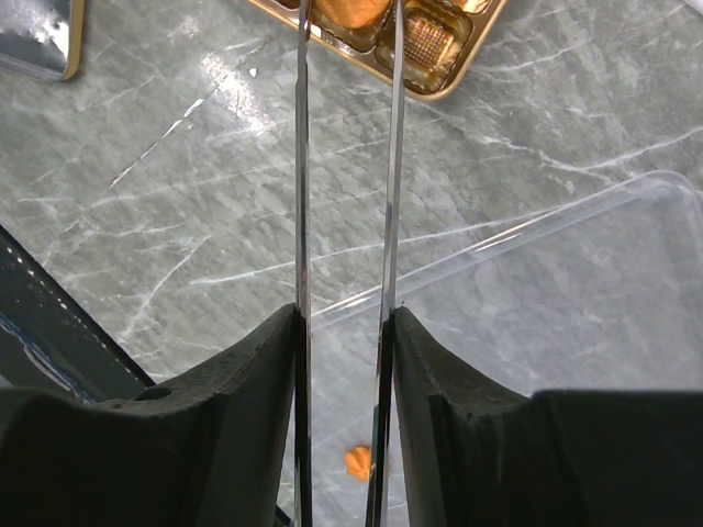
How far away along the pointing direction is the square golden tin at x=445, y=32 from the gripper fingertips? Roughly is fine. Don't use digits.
Seven inches
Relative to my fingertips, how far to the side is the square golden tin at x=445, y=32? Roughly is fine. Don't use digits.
Right by two inches
